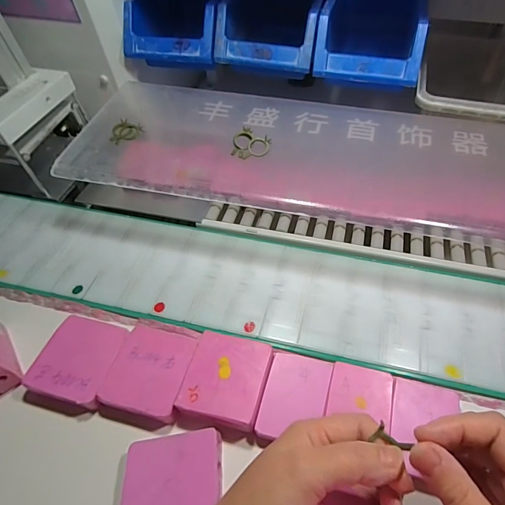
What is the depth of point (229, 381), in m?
0.309
